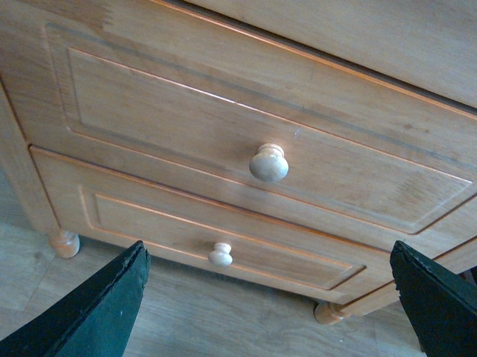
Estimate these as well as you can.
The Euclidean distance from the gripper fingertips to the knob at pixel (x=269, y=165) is 94 millimetres.
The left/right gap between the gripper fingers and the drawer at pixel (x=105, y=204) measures 139 millimetres to the left.
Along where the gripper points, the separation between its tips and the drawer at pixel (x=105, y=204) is 163 millimetres.
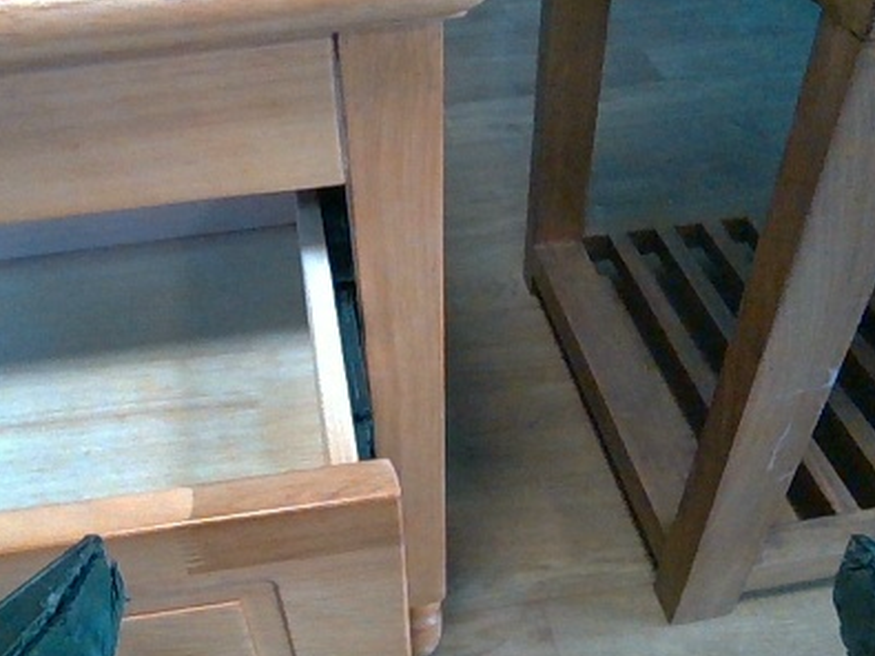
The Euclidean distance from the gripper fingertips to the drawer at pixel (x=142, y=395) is 339 millimetres.
